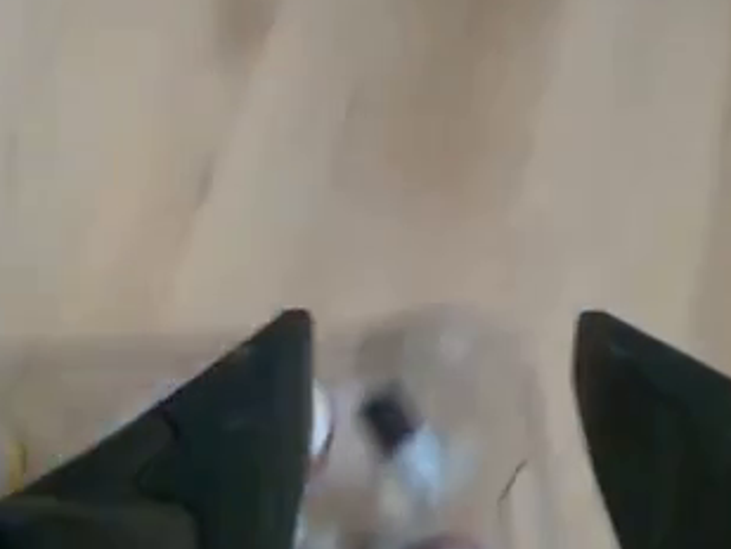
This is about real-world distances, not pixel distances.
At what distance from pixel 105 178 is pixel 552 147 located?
8.28 inches

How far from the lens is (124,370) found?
321mm

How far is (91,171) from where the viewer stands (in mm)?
338

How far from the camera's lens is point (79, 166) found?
0.337 m

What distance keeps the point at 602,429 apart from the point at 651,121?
32.2cm

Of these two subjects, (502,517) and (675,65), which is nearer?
(502,517)

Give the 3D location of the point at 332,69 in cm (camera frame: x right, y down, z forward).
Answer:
(-1.6, -9.9, 36.5)

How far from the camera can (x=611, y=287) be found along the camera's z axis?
0.360 meters

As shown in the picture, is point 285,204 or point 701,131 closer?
point 285,204

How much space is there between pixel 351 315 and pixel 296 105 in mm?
103

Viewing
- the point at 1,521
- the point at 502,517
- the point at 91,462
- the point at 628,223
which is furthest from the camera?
the point at 628,223

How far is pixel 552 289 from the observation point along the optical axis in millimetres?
356

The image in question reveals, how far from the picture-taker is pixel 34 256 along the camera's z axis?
32.6cm

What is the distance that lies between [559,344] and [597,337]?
25.6cm

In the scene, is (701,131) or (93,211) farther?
(701,131)

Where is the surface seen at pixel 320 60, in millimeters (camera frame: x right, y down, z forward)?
(-22, -103, 365)

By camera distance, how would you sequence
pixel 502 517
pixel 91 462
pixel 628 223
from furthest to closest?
pixel 628 223
pixel 502 517
pixel 91 462

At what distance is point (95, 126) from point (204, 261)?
0.080 meters

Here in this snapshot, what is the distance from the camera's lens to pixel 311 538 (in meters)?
0.317

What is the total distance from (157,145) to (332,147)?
80 millimetres

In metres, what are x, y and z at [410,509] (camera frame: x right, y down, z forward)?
(0.019, 0.098, 0.325)

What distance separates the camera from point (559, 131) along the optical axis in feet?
1.229

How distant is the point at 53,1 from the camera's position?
0.353m
